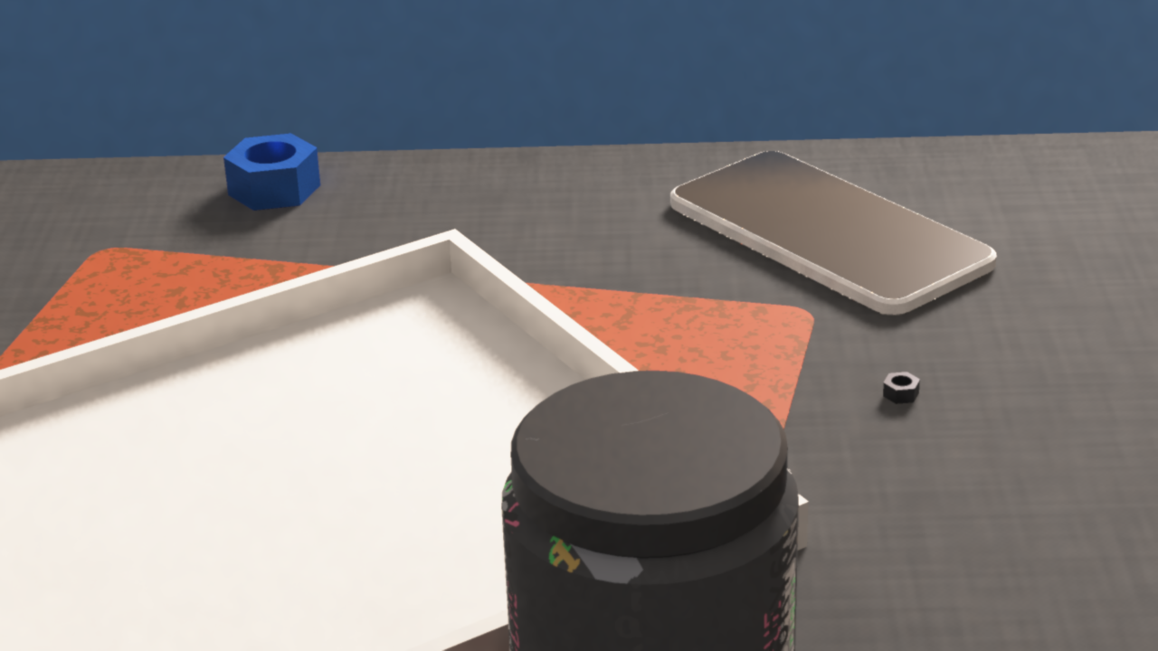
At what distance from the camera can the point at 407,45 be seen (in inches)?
54.05

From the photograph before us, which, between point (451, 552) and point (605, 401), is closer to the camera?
point (605, 401)

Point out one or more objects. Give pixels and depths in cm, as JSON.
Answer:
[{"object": "phone", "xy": [834, 231], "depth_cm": 98.8}]

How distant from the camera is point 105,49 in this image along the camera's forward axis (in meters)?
1.375

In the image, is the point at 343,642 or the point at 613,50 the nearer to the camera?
the point at 343,642

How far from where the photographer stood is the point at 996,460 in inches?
33.08

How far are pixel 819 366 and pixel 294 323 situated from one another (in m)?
0.224

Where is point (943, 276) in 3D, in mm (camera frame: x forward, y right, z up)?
(949, 157, 21)

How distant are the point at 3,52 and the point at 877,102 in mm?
549

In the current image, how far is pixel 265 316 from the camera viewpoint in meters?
0.933

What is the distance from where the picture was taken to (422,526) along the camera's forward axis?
80.9cm

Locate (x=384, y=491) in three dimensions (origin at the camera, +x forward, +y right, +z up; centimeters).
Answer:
(83.0, -7.3, -6.2)

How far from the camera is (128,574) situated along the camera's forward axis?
2.588 ft

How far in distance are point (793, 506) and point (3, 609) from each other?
0.297 m

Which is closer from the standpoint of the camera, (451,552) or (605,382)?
(605,382)

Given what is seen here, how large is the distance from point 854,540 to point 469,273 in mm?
242

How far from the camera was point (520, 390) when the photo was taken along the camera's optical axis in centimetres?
88.9

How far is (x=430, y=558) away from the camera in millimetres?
792
